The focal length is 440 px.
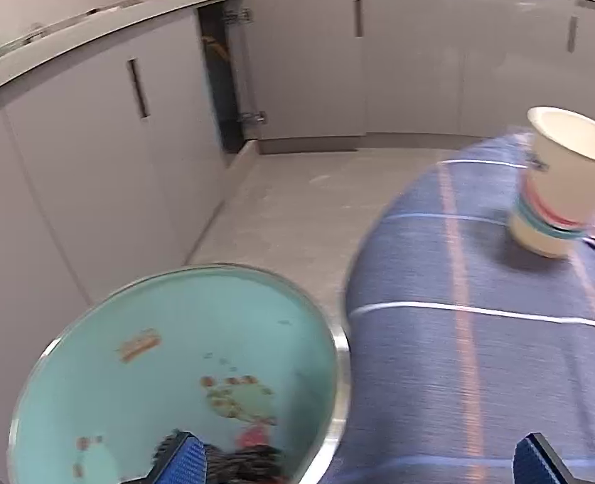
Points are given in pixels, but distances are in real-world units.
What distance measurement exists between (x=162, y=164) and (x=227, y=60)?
2.770 feet

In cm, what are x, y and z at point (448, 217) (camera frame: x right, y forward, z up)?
(10.6, 30.0, 2.0)

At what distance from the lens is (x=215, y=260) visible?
53.68 inches

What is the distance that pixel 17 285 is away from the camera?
62.8 cm

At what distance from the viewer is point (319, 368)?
0.280 meters

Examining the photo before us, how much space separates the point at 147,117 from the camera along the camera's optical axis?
1.019m

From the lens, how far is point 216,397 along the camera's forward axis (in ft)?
1.285

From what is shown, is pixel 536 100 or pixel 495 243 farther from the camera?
pixel 536 100

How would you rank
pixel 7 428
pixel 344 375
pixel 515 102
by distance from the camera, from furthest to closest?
1. pixel 515 102
2. pixel 7 428
3. pixel 344 375

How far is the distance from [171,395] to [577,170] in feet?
1.194

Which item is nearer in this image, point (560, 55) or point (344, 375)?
point (344, 375)

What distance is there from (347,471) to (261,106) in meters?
1.779

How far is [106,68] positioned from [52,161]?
257 millimetres

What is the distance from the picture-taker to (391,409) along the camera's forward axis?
7.16 inches

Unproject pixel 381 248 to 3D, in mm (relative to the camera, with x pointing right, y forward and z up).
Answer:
(55, 285, -4)

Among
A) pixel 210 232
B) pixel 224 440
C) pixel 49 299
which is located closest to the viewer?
pixel 224 440

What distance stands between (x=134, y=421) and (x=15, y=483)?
15.9 cm

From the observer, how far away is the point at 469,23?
1.439 m

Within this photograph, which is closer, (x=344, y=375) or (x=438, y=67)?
(x=344, y=375)

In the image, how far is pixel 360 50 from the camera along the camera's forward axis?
1.600 meters

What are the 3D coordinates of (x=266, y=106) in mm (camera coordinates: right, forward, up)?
(-139, 1809, 578)

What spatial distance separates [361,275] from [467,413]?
12.3 centimetres

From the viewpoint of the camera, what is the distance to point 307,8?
153.0 cm
